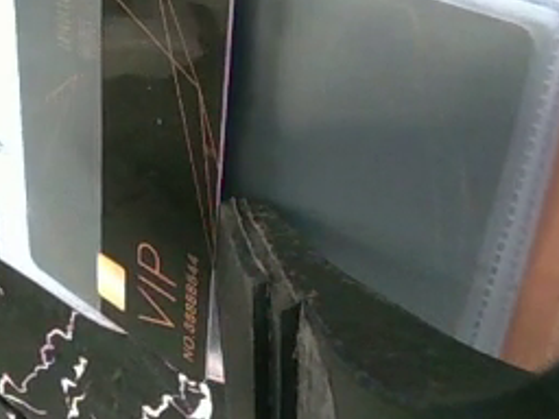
Input: Of the two, the point at column 101, row 326 and the point at column 169, row 12, which is closest to the camera?
Output: the point at column 169, row 12
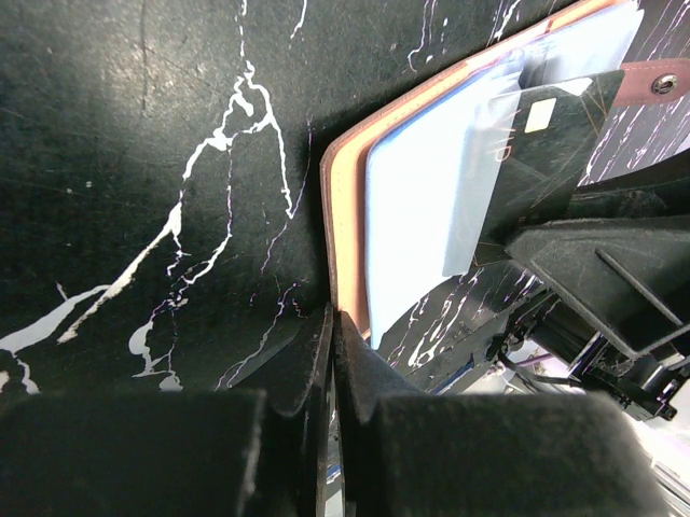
Input: Of the two, the point at column 510, row 221 and the point at column 86, row 218, which is closest to the camera?
Output: the point at column 86, row 218
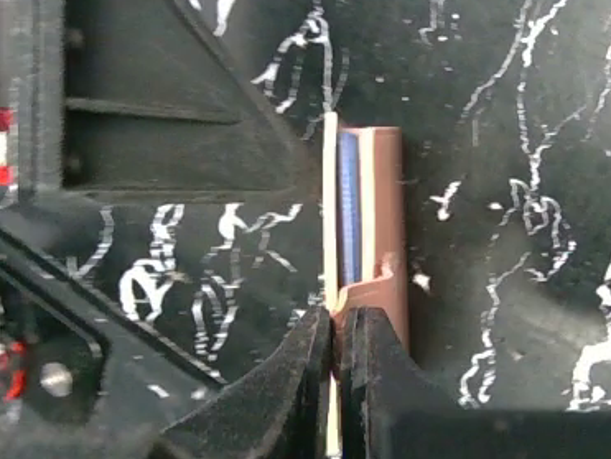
Input: Of the two, the point at column 560, row 115 and the point at column 270, row 96, which is closest to the camera?
Output: the point at column 560, row 115
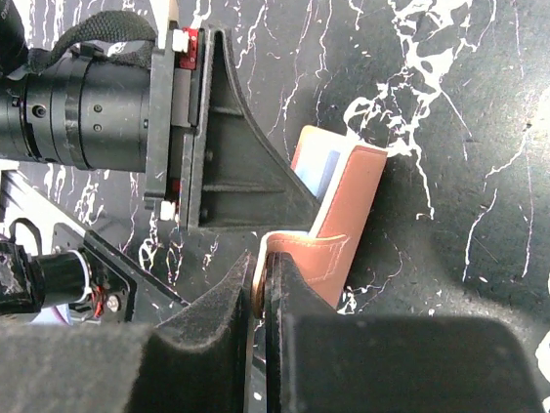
Input: Of the two, the point at column 236, row 279 and the point at column 10, row 397, which is closest to the camera?
Output: the point at column 10, row 397
